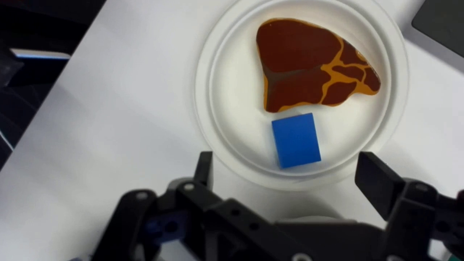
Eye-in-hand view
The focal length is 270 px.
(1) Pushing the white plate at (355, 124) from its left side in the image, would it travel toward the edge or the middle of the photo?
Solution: the edge
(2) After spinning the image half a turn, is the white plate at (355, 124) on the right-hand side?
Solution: no
